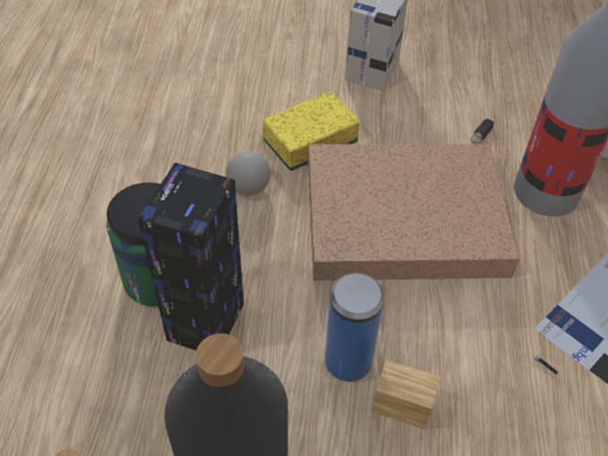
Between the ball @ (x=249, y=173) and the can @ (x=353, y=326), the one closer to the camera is the can.
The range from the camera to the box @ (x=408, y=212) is 0.920 m.
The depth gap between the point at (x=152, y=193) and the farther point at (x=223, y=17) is 0.408 m.
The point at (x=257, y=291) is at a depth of 0.889 m.
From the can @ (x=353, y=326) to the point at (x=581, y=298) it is 0.329 m.
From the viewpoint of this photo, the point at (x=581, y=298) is 0.892 m away.
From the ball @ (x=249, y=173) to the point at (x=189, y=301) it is 0.233 m.
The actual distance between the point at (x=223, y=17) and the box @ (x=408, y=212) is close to 0.507 m.
